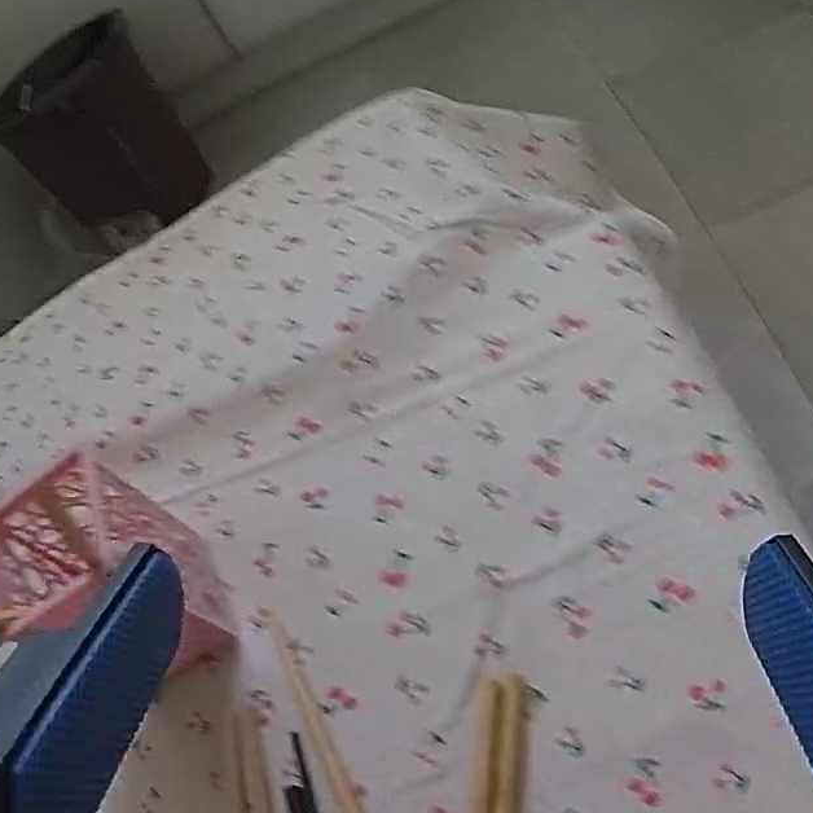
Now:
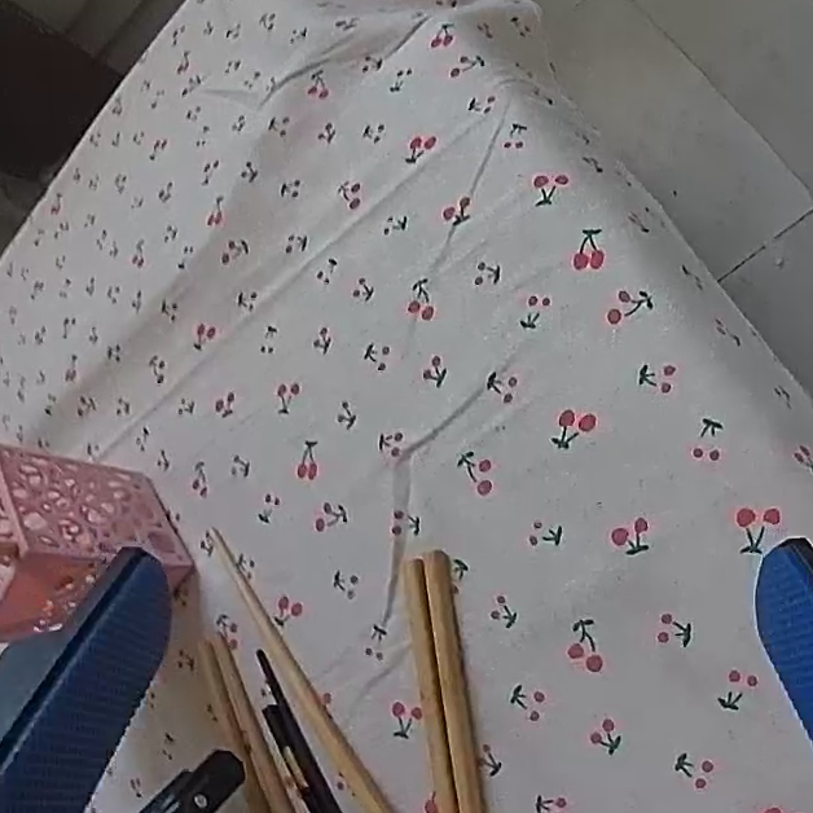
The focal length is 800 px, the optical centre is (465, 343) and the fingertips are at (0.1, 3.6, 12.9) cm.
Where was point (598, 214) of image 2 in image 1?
[726, 425]
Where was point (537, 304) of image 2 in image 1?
[658, 487]
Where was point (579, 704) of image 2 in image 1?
out of view
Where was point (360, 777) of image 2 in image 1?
out of view
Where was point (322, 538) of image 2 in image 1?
[395, 643]
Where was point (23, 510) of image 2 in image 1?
[116, 533]
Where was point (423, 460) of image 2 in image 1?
[521, 595]
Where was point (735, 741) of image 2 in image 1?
out of view
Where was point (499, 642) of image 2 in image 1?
[560, 767]
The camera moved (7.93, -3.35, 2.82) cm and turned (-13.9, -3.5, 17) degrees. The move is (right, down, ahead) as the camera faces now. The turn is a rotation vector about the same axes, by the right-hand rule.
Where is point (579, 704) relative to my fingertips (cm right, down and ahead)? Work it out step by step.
In image 1: out of view, so can't triangulate
Depth: about 25.2 cm
Right of the camera: about 3.9 cm
Down from the camera: about 12.4 cm
Offset = (right, down, depth) - fingertips = (3.9, 12.4, 25.2) - (0.1, 3.6, 12.9) = (3.8, 8.8, 12.3) cm
Would the fingertips close on that exact spot? no
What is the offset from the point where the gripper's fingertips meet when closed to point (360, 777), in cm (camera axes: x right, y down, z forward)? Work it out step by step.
In image 1: out of view, so can't triangulate
Depth: about 28.1 cm
Right of the camera: about -4.1 cm
Down from the camera: about 17.2 cm
Offset = (right, down, depth) - fingertips = (-4.1, 17.2, 28.1) - (0.1, 3.6, 12.9) = (-4.2, 13.6, 15.2) cm
Would the fingertips close on that exact spot? no
